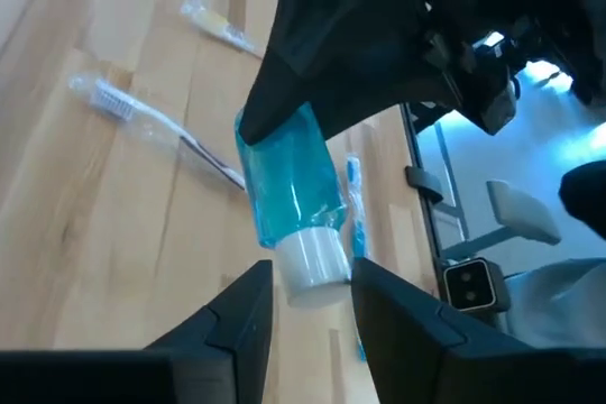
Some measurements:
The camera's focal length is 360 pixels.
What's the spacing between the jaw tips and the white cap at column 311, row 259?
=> about 15 mm
